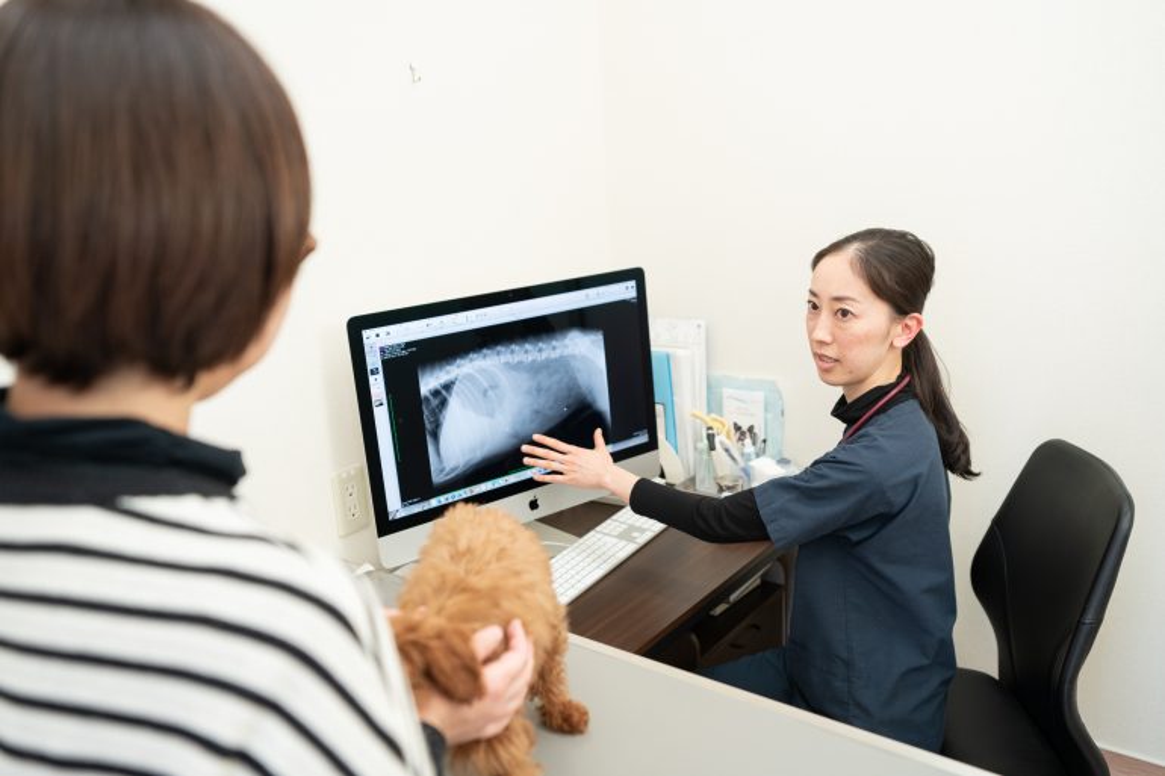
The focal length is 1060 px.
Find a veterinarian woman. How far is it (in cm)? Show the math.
Pixel: (845, 505)
Edge pixels: (840, 719), (849, 238)
Span in pixels = sqrt((849 - 840)**2 + (719 - 238)**2) = 481 px
Actual span ~ 83.2 cm
Distance = focal length * actual span / span in pixels = 1060 * 83.2 / 481 = 183.4 cm
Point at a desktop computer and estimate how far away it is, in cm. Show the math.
Pixel: (500, 398)
Edge pixels: (366, 459), (645, 332)
Span in pixels = sqrt((645 - 366)**2 + (459 - 332)**2) = 307 px
Actual span ~ 58.0 cm
Distance = focal length * actual span / span in pixels = 1060 * 58.0 / 307 = 200.3 cm
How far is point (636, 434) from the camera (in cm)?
222.9
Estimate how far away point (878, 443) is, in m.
1.77
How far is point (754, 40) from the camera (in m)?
2.40
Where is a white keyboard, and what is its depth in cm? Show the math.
Pixel: (601, 552)
Edge pixels: (554, 587), (649, 518)
Span in pixels = sqrt((649 - 554)**2 + (587 - 518)**2) = 117 px
Actual span ~ 22.9 cm
Distance = focal length * actual span / span in pixels = 1060 * 22.9 / 117 = 207.5 cm
